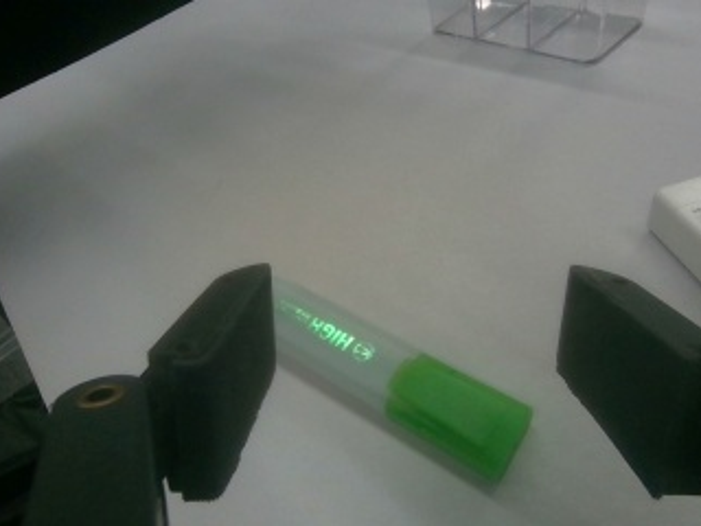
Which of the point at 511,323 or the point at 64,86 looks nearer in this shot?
the point at 511,323

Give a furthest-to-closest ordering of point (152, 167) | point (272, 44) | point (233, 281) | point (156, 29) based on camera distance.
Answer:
1. point (156, 29)
2. point (272, 44)
3. point (152, 167)
4. point (233, 281)

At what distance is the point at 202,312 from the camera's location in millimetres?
79

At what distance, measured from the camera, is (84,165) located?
1.111ft

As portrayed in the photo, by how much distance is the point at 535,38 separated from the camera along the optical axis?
11.02 inches

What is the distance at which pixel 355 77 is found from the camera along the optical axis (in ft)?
1.07

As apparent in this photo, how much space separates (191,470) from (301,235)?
170mm

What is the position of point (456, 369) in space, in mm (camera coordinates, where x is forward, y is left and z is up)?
(165, -38, -37)

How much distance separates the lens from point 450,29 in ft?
1.08

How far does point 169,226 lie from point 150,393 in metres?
0.21

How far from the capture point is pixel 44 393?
0.688 feet

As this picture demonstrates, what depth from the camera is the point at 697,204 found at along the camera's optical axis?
15.8 cm

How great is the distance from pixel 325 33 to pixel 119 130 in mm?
176

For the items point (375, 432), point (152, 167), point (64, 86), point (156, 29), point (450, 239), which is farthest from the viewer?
point (156, 29)

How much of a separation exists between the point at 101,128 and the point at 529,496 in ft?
1.25

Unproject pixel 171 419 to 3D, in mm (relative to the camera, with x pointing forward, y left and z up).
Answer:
(68, 25, -22)

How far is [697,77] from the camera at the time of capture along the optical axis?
234 millimetres

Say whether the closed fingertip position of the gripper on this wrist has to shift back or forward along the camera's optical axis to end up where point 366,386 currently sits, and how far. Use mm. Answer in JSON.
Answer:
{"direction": "forward", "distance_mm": 45}

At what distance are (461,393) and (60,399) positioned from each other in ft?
0.36

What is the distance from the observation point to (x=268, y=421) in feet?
0.56

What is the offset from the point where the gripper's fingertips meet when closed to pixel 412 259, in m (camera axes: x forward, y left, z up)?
(0.092, -0.013, 0.008)

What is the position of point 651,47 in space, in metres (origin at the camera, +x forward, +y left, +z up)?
(0.262, -0.172, 0.123)

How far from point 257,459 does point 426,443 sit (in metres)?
0.06

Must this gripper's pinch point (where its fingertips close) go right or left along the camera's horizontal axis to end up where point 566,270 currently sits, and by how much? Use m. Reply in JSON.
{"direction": "right", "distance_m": 0.069}

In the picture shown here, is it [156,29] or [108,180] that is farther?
[156,29]

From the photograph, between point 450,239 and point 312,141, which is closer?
point 450,239

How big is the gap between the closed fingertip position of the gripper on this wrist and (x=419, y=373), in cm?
4.9
